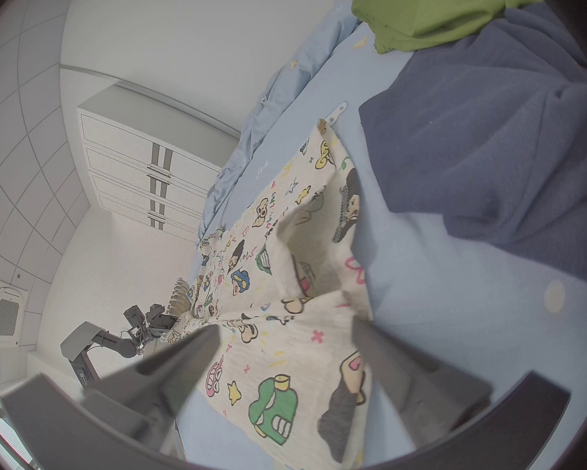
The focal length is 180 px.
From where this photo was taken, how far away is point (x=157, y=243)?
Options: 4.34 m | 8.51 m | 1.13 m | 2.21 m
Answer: 2.21 m
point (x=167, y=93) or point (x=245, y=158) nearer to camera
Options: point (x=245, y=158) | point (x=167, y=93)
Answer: point (x=245, y=158)
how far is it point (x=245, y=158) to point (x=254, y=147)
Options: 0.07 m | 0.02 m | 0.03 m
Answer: 0.07 m
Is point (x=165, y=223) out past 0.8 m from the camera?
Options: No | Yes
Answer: Yes
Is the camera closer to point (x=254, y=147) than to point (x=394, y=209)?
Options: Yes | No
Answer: No
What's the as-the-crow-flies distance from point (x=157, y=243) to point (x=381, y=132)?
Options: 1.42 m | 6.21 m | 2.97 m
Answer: 2.97 m
